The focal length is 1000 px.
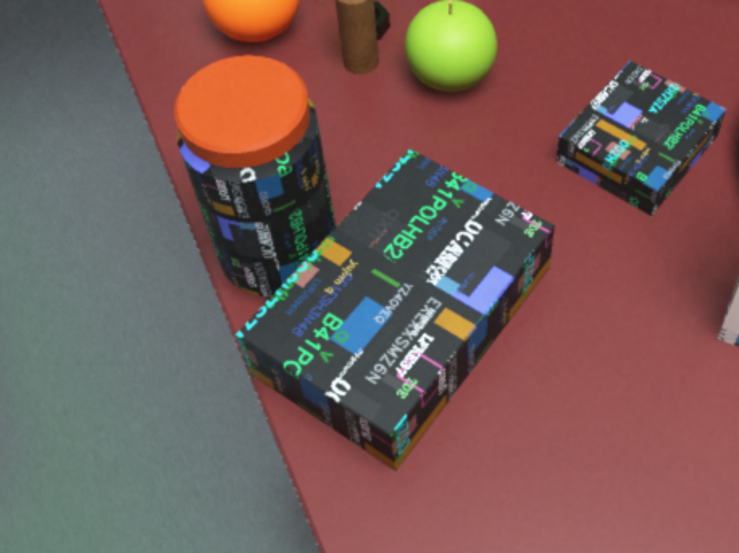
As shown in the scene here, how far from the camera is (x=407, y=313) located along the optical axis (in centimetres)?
52.6

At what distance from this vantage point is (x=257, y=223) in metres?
0.524

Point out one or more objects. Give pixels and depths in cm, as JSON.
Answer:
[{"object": "cylinder", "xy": [357, 26], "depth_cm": 64.8}, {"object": "jar", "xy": [255, 168], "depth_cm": 49.4}]

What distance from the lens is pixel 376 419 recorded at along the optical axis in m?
0.494

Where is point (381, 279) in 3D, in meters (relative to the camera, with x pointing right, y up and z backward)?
(0.007, -0.002, -0.538)

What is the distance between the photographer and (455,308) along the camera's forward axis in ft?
1.722

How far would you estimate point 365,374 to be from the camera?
508 mm

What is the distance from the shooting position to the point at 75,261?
164.2 centimetres

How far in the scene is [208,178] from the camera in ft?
1.639

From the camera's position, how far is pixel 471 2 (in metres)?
0.717
